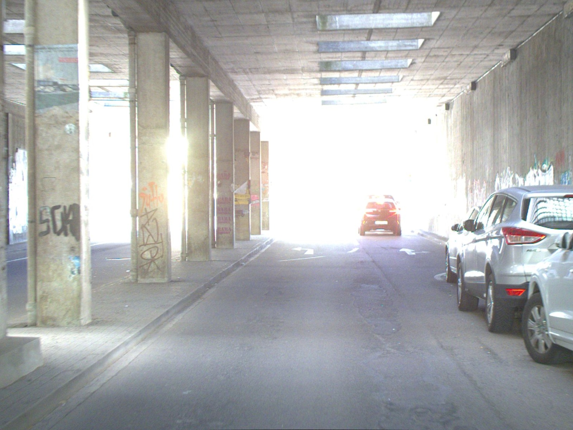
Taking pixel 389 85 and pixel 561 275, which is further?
pixel 389 85

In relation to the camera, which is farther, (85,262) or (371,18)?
(371,18)

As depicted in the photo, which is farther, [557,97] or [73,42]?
[557,97]

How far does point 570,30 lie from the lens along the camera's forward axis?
23.6 metres

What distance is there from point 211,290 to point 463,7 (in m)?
6.98

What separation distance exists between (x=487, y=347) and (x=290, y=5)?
9984 millimetres

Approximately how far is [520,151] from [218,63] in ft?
26.2

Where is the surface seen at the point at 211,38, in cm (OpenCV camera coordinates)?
(-154, -363, 2538)

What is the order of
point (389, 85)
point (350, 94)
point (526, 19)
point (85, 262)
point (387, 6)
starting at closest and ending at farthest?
point (85, 262) < point (387, 6) < point (526, 19) < point (389, 85) < point (350, 94)

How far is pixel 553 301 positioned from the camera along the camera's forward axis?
1081cm

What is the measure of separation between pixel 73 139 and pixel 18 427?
5.87 metres

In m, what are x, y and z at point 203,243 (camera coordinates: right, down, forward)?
(-1.86, 0.62, 27.47)

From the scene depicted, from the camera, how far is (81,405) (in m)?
9.09

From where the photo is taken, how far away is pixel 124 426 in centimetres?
836

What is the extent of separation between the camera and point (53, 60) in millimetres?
13213

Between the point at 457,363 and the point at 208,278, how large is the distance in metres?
10.6

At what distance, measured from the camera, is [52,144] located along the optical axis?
43.4 feet

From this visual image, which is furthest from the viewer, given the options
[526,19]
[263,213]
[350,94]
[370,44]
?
[263,213]

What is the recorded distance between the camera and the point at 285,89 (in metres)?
36.8

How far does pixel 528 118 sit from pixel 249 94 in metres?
10.2

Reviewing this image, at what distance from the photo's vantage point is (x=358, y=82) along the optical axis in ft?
118

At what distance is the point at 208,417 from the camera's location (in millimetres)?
8751

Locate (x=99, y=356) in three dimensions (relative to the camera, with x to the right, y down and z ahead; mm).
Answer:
(-1674, 1259, 11021)
